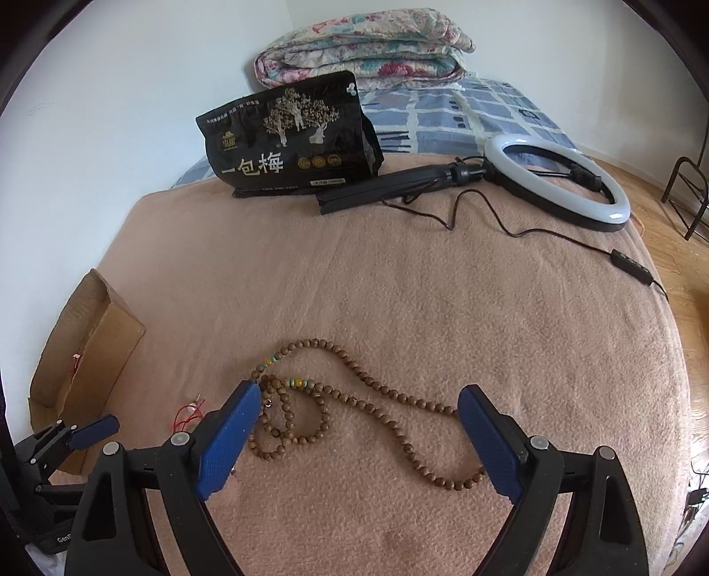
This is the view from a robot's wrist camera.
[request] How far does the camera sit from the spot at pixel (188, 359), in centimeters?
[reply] 22.1 centimeters
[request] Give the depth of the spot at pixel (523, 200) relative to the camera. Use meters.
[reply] 0.269 meters
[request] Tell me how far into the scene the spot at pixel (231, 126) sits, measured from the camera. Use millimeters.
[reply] 267 millimeters
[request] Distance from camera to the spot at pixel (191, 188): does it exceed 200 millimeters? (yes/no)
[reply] yes
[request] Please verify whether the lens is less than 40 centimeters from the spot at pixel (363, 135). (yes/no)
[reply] yes
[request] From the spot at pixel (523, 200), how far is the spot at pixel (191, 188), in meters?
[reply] 0.561 meters
